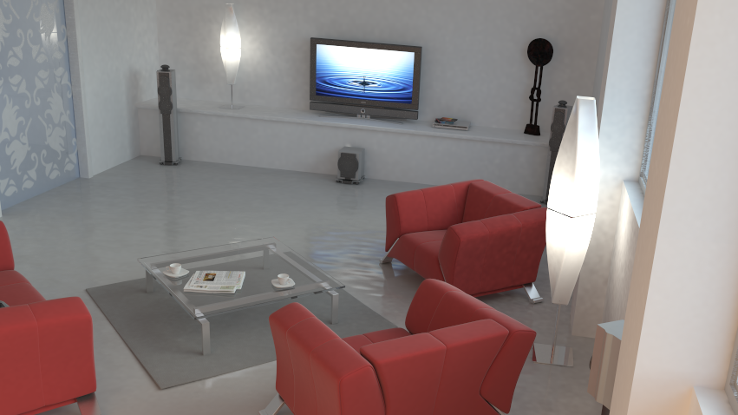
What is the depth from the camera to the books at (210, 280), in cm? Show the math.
Edge pixels: (188, 280), (243, 282)
True size parallel to the image plane ~ 38.7 cm
Size in the image = sqrt((243 - 188)**2 + (282 - 280)**2) = 55 px
Focal length ~ 770 px
Distance from the camera = focal length * true size / size in the image = 770 * 38.7 / 55 = 541.8 cm
